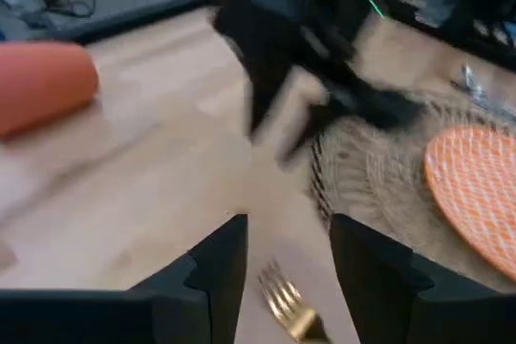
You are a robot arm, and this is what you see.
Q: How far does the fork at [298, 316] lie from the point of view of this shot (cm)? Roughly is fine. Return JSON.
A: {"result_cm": 23}
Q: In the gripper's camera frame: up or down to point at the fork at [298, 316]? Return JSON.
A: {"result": "down"}
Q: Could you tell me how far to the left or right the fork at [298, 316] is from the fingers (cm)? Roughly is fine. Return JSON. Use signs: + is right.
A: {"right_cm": 2}
